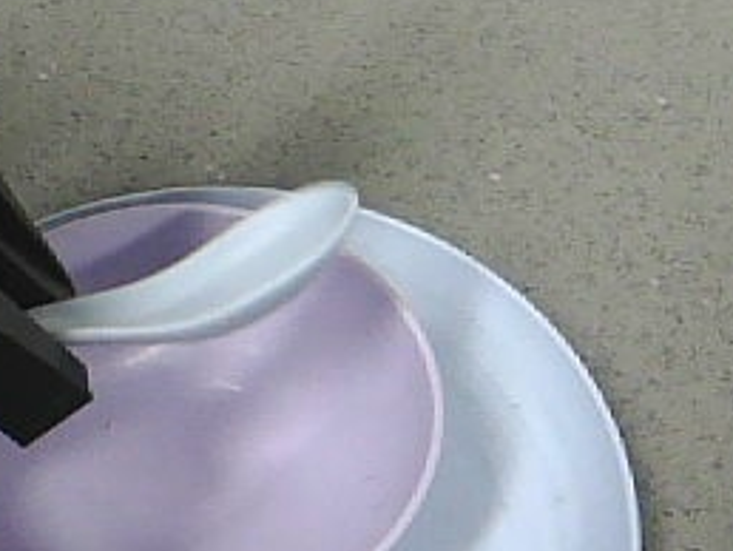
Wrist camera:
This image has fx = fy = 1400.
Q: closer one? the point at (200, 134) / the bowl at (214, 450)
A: bowl at (214, 450)
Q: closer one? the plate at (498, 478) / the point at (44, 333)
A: point at (44, 333)
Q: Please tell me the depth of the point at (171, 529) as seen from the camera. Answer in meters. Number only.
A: 0.391
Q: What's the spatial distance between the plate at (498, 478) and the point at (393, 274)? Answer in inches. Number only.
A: 3.0
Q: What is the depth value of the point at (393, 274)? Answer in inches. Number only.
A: 17.6
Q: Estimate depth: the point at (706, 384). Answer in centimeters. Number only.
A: 45.1
